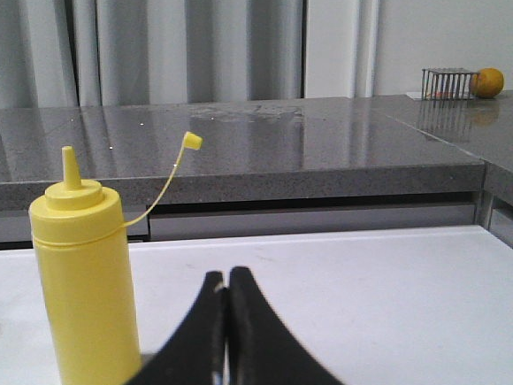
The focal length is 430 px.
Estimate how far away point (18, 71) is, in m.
1.13
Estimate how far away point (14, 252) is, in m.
0.59
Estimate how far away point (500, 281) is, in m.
0.48
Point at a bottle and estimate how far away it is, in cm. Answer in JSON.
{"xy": [80, 237], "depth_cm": 29.0}
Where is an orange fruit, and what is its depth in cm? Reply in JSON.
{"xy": [486, 84], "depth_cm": 101.0}
